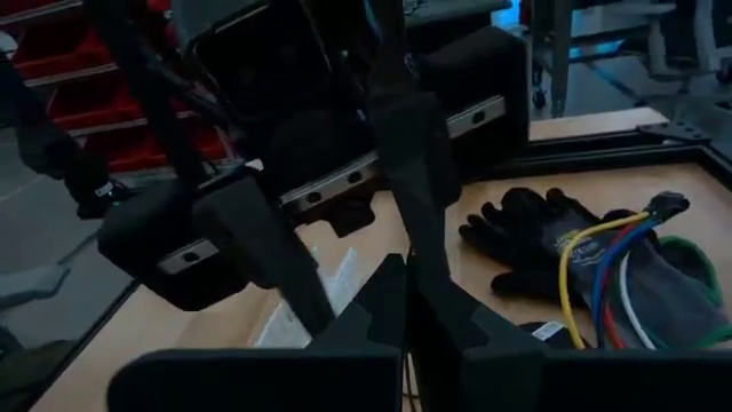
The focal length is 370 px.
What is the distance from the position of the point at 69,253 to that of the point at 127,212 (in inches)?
96.05

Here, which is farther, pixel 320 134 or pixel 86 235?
pixel 86 235

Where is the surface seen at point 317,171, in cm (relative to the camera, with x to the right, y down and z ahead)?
(-2.3, -1.6, 16.6)

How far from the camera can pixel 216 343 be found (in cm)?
38.6

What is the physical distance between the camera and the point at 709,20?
157.3cm

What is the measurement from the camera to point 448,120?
168 millimetres

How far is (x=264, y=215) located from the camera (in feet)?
0.462

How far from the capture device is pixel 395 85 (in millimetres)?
149

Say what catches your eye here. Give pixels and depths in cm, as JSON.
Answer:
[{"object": "dark glove", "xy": [549, 239], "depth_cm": 37.5}]

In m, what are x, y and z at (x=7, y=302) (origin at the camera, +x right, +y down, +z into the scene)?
(-0.730, 0.192, 0.739)

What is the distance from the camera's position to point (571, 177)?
49.5 cm

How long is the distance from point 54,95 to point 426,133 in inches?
100.20

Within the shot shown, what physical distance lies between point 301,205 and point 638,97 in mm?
2759

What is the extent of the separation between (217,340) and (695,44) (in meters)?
2.240

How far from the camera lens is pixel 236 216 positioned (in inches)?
5.59

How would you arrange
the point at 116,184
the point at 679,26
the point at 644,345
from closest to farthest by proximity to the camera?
the point at 644,345 → the point at 116,184 → the point at 679,26

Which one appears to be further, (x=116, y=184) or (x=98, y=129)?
(x=98, y=129)

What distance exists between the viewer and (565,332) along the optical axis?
0.894 ft
